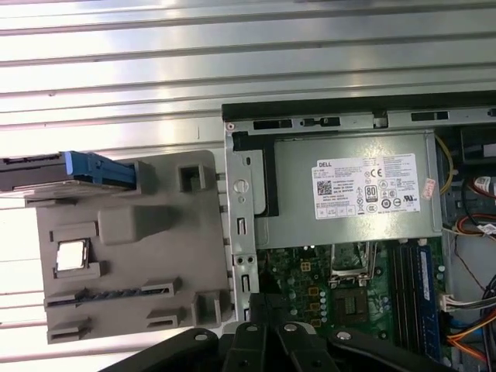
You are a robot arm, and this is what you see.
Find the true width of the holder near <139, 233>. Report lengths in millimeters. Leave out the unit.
218
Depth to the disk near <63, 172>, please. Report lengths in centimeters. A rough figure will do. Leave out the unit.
22
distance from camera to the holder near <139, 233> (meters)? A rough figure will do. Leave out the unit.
0.24
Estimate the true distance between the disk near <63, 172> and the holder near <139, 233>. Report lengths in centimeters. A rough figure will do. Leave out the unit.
7
